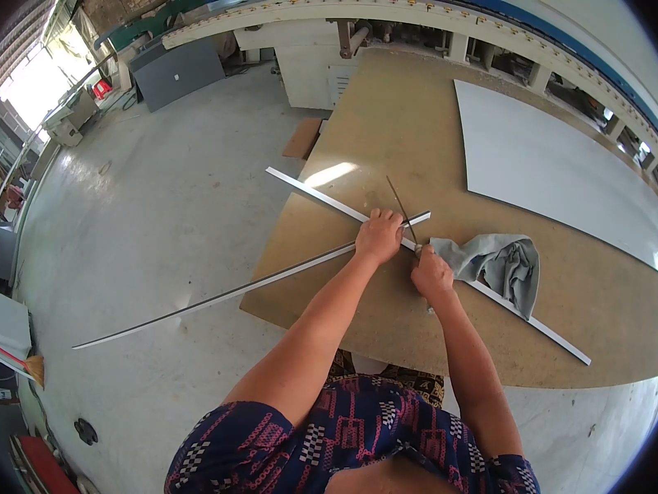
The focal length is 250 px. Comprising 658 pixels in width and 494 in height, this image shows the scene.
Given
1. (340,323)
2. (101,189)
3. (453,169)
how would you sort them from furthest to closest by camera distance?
(101,189) > (453,169) > (340,323)

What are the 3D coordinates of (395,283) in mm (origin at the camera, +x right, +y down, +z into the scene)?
(137, 75, 501)

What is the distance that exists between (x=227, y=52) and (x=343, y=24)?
2620 millimetres

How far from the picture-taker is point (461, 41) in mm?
772

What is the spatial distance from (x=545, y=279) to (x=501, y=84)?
951 millimetres

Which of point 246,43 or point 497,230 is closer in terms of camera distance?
point 497,230

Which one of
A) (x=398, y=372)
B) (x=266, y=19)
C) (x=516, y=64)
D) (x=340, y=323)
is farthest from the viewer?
(x=516, y=64)

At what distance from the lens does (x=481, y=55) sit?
0.857 metres

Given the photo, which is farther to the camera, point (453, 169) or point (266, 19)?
point (266, 19)

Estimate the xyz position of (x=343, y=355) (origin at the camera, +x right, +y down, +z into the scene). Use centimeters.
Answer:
(3.6, 24.7, 53.7)

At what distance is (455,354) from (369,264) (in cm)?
22.2

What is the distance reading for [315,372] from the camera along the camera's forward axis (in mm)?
258

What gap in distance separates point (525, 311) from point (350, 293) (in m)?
0.420

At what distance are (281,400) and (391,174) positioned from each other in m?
0.564

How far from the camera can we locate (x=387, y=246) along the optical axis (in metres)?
0.478

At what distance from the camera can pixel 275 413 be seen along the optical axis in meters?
0.184

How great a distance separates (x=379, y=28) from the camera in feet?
3.114

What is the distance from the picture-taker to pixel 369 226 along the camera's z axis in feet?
1.644

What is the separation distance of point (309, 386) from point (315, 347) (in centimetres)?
5.2

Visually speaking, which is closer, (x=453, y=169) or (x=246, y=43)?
(x=453, y=169)

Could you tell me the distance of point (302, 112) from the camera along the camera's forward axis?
171.3 cm

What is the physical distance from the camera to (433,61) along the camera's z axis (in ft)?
2.857

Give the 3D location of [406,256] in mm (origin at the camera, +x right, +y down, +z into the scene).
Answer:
(162, 20, 511)
